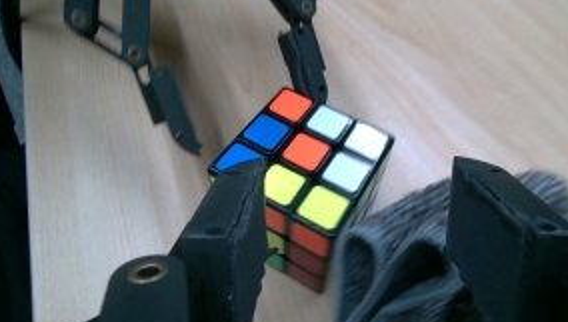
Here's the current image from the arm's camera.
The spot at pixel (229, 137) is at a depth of two hundred fifty millimetres.
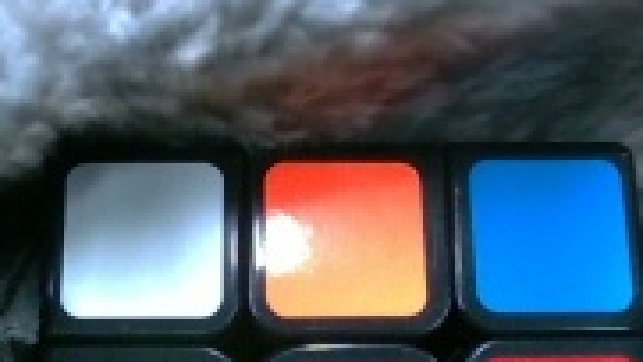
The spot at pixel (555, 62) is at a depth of ninety-four millimetres.
